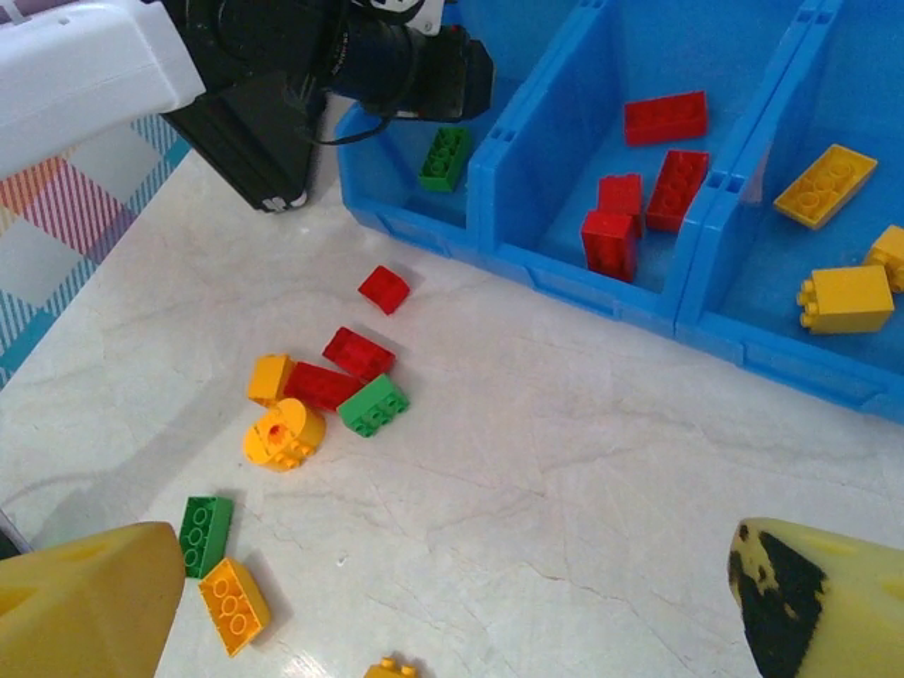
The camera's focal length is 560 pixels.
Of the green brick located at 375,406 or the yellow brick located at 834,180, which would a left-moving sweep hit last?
The green brick
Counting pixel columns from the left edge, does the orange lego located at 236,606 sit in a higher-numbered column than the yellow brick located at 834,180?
No
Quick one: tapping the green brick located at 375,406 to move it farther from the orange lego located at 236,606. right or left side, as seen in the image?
Left
